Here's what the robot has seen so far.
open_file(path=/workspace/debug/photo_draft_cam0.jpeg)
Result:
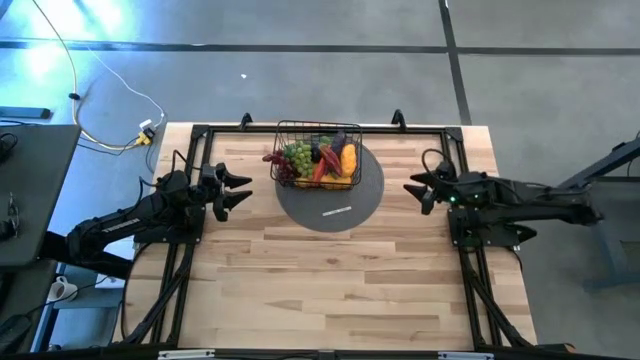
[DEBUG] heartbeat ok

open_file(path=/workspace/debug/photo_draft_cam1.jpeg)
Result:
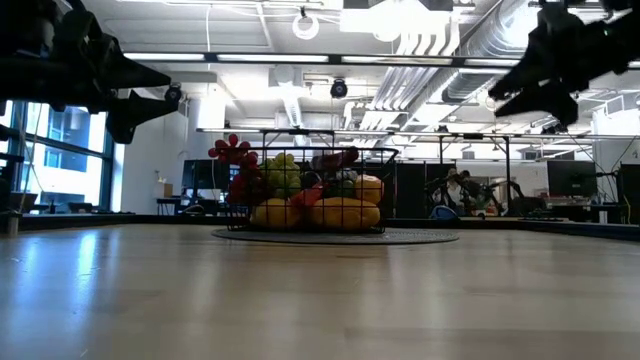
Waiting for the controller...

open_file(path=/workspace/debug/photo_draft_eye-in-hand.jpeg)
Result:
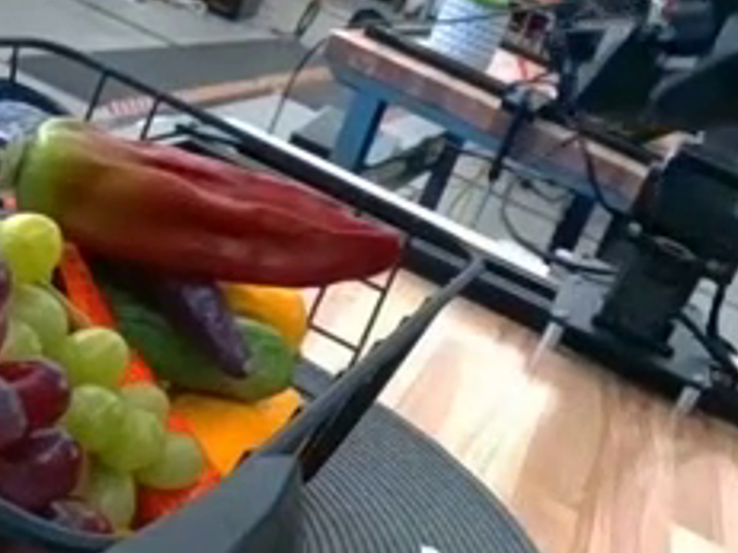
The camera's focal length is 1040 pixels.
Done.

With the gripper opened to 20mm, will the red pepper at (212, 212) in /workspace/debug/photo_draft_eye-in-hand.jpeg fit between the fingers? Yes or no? no
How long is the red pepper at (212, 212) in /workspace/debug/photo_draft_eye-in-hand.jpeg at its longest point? 126mm
